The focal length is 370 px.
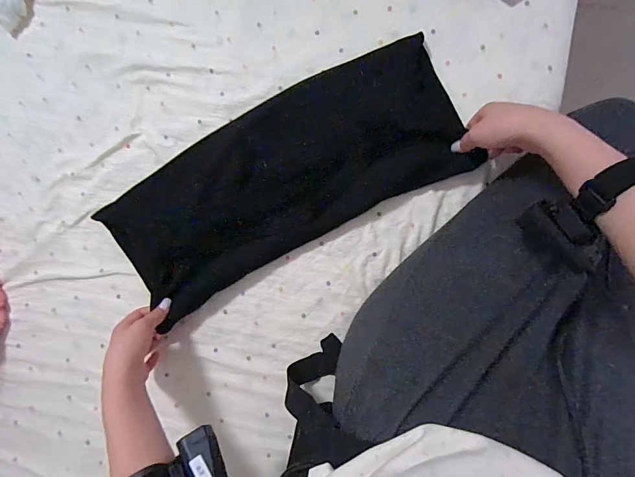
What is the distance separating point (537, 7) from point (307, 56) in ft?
0.981

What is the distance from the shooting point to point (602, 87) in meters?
1.094

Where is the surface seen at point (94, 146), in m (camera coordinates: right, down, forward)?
(-0.335, -0.138, 0.561)

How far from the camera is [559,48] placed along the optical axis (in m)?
0.475

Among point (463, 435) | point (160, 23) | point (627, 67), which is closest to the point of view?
point (463, 435)

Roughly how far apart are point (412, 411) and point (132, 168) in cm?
48.7

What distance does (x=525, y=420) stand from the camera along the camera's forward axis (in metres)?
0.309

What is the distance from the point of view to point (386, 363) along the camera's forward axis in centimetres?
37.4

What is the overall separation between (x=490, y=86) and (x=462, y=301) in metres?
0.292

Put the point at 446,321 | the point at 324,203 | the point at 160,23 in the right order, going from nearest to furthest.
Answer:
the point at 446,321, the point at 324,203, the point at 160,23

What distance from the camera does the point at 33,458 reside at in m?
0.555

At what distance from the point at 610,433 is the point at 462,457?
0.167 meters

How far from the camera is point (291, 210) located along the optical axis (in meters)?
0.509

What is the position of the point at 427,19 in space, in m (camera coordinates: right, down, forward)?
(0.146, -0.292, 0.498)

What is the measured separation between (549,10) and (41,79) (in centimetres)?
73.3

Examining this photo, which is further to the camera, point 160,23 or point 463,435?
point 160,23

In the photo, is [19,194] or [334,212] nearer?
[334,212]

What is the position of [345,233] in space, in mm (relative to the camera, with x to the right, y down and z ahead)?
(39, -7, 511)

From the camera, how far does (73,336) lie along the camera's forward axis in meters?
0.552

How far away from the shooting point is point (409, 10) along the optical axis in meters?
0.501

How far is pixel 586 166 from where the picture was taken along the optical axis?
30.9 cm

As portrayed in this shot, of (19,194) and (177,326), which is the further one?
(19,194)

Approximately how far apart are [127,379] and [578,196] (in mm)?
469
